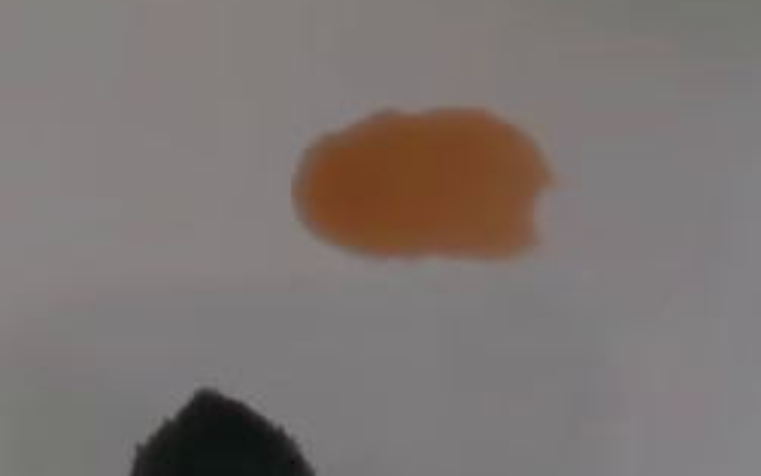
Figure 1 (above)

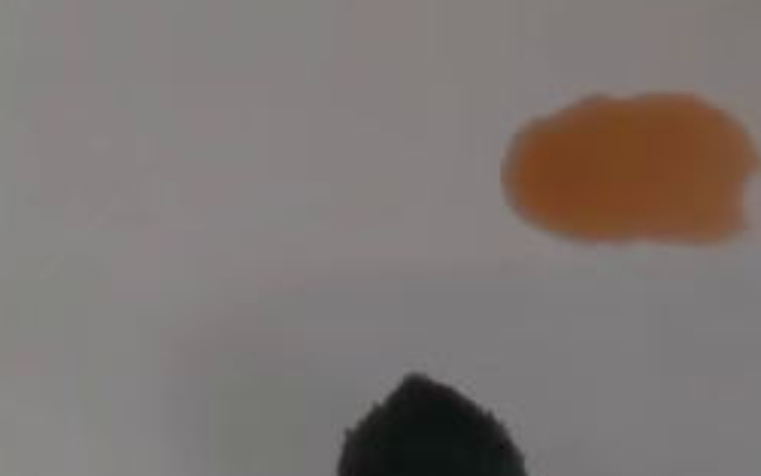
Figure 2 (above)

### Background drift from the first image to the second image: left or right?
Right.

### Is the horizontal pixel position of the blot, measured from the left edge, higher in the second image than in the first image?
Yes.

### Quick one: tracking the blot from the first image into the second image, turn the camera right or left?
Right.

